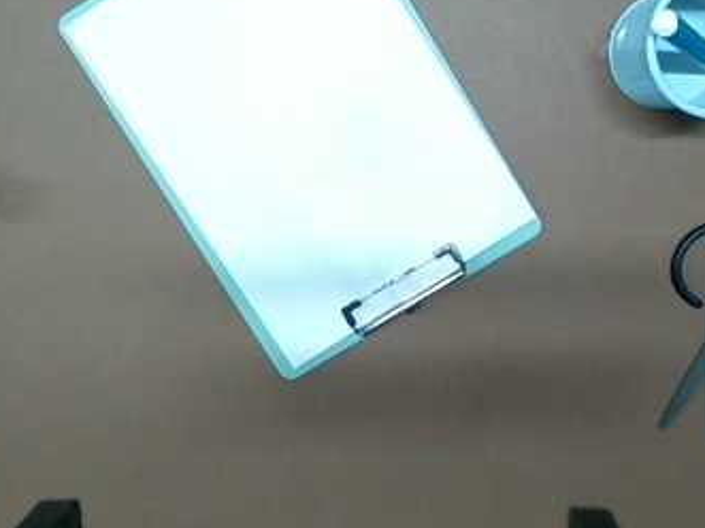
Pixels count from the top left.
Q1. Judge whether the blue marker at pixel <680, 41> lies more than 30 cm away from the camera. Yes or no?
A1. Yes.

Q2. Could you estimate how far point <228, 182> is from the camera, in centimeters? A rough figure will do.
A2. 60 cm.

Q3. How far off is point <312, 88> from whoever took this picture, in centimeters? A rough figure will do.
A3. 58 cm.

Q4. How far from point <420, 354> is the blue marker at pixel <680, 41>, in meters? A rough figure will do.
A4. 0.28 m.

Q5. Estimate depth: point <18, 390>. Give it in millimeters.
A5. 637 mm.

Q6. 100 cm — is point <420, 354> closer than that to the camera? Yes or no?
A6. Yes.

